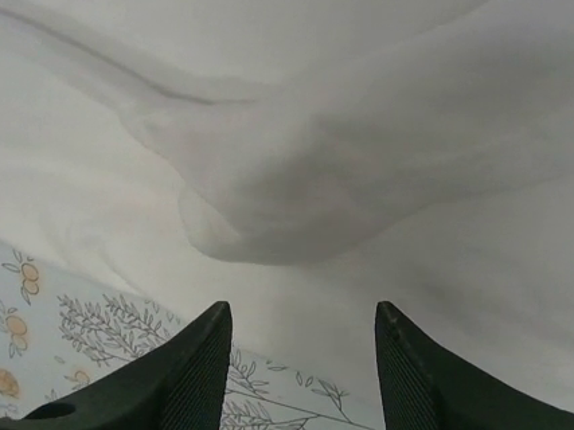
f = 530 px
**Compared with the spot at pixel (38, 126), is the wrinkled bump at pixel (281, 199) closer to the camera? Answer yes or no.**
yes

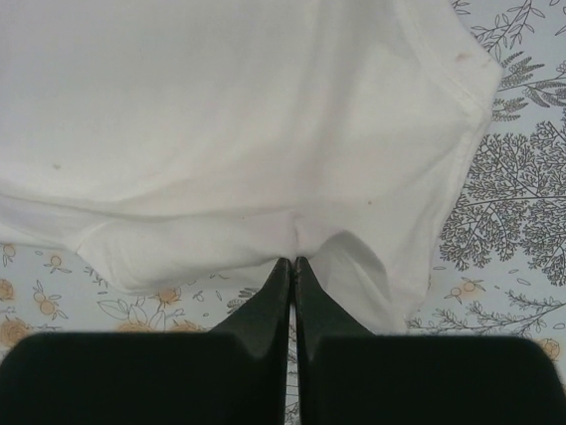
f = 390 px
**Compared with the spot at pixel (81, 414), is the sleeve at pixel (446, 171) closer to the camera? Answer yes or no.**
no

